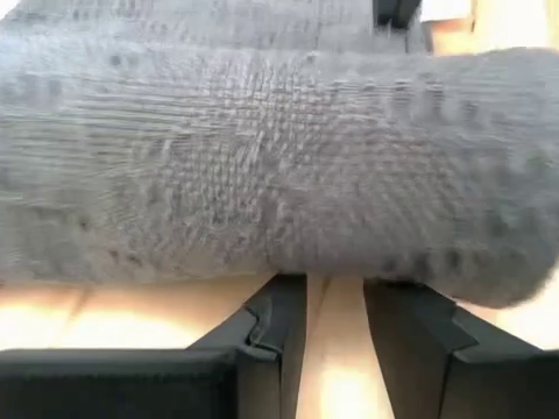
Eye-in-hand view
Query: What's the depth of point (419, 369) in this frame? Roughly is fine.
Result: Looks like 7 cm.
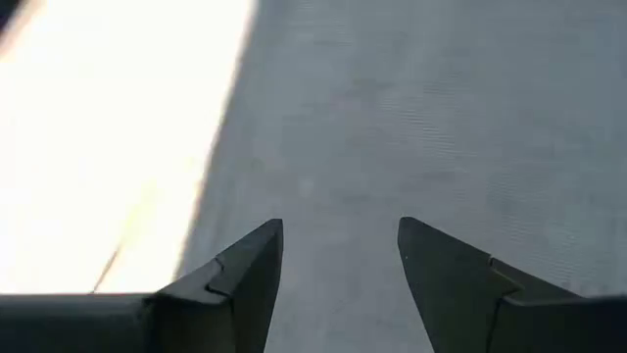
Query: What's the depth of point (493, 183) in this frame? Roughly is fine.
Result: Looks like 17 cm.
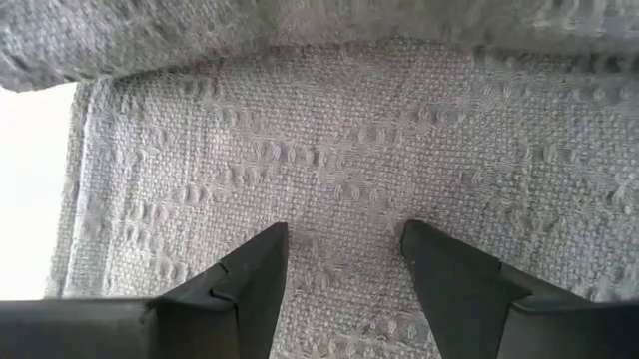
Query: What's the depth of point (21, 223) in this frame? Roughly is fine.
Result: Looks like 15 cm.
